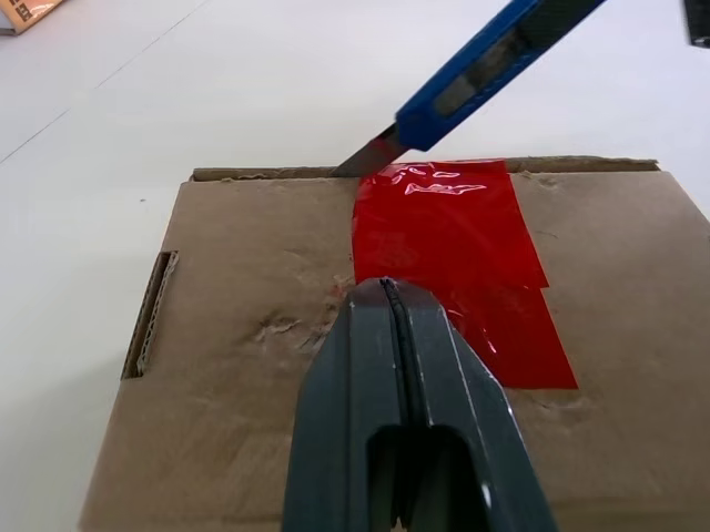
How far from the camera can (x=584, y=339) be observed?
10.0cm

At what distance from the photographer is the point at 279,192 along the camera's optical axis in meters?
0.130

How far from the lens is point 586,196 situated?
0.428 ft

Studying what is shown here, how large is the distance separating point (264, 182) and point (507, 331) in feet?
0.268

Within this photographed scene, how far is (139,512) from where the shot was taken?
77mm

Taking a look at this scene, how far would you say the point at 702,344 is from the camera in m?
0.101

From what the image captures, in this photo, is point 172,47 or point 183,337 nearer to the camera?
point 183,337

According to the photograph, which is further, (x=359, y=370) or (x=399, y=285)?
(x=399, y=285)

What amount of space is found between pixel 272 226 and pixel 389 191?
0.036m

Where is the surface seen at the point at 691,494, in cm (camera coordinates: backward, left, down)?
(-8.0, -6.3, 4.3)

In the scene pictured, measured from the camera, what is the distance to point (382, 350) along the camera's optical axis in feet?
0.215

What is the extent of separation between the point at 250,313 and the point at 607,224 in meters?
0.102

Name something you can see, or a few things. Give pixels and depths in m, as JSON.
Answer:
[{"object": "red tape", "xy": [455, 261], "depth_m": 0.114}]

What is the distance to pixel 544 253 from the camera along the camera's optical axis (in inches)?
4.60

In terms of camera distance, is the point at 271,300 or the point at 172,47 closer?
the point at 271,300

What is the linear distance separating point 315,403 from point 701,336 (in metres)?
0.097

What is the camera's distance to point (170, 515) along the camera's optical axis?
0.248 ft

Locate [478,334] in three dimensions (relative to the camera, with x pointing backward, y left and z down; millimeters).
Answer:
(-99, -29, 15)
